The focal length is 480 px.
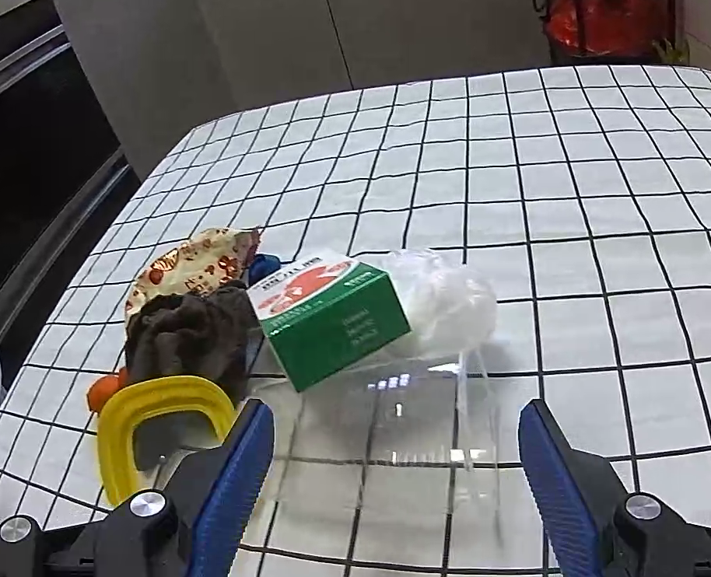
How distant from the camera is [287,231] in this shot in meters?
0.36

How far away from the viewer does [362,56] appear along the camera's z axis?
1148mm

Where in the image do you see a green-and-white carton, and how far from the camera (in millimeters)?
[327, 318], 173 millimeters

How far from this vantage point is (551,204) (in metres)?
0.30

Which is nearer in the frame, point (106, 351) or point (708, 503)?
point (708, 503)

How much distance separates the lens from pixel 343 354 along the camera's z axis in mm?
176

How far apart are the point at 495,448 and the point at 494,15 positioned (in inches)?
44.22

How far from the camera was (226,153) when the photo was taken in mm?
511

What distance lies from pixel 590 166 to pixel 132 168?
0.89 metres

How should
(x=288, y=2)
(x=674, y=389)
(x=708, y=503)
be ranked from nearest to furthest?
1. (x=708, y=503)
2. (x=674, y=389)
3. (x=288, y=2)

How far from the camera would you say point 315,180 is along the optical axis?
0.40m

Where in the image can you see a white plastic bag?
[447, 303]

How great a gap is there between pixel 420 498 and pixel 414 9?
3.785ft

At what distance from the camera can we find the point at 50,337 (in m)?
0.35

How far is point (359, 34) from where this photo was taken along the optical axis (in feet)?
3.62

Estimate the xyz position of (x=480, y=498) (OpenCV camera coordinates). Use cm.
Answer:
(5.0, 8.6, 17.7)

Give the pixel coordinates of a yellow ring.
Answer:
[156, 423]

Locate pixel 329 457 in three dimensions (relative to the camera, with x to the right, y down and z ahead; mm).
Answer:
(-13, 78, 210)

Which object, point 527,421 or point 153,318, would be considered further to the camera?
point 153,318

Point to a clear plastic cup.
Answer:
(409, 446)

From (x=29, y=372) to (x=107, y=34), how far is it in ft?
2.62
